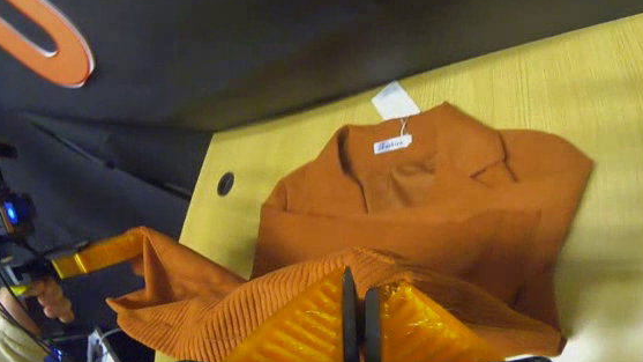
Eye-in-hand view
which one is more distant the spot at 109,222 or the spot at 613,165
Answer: The spot at 109,222.
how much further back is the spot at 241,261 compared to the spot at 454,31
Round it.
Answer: 10 inches.
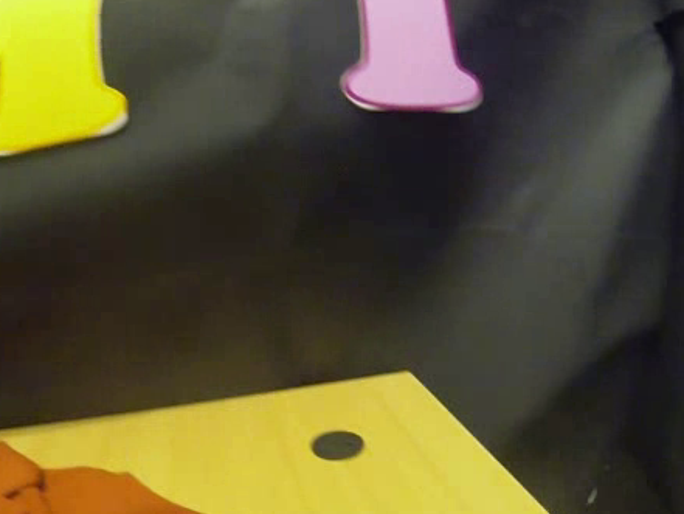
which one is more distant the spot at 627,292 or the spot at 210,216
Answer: The spot at 627,292.
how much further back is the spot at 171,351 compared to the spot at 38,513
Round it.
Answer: 8 inches.
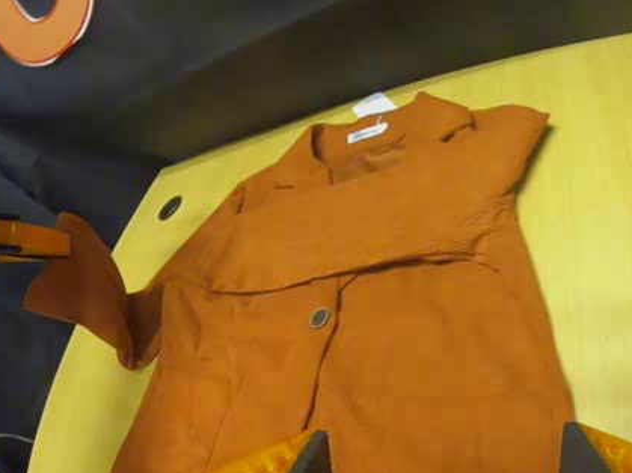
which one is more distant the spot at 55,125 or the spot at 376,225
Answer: The spot at 55,125.
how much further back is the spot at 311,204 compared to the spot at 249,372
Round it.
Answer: 5 inches.
